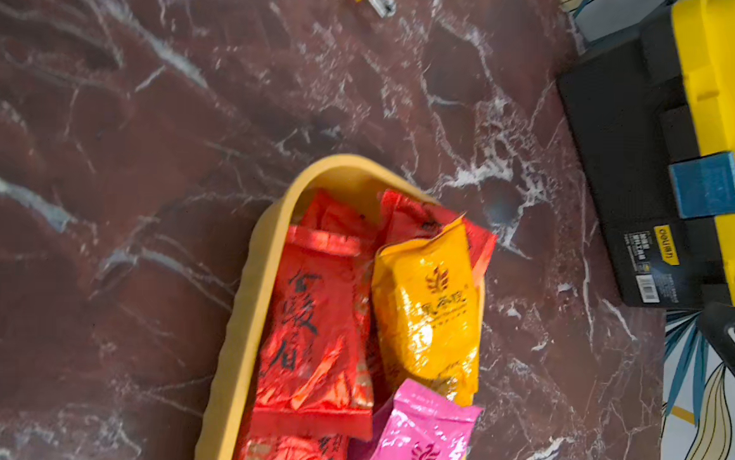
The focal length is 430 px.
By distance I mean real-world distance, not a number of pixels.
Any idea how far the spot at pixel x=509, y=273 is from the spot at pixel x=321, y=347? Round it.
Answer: Approx. 30cm
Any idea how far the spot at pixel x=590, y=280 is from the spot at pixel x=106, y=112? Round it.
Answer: Approx. 55cm
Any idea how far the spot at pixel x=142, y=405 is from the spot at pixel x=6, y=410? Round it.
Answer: Approx. 5cm
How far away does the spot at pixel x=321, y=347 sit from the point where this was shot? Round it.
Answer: Approx. 19cm
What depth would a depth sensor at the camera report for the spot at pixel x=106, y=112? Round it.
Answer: Approx. 23cm
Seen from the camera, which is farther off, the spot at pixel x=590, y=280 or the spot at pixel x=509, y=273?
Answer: The spot at pixel x=590, y=280
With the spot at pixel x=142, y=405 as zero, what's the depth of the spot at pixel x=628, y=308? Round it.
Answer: Approx. 41cm
